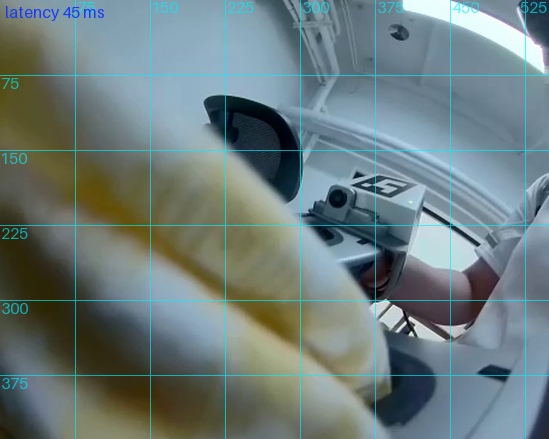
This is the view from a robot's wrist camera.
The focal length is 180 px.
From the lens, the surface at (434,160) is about 1.46 m away.
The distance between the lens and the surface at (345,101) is 2.19 m.
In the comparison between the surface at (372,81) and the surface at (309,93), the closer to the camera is the surface at (372,81).
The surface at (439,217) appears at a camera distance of 1.82 m.
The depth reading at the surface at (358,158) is 2.28 m.
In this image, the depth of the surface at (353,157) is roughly 2.30 m.
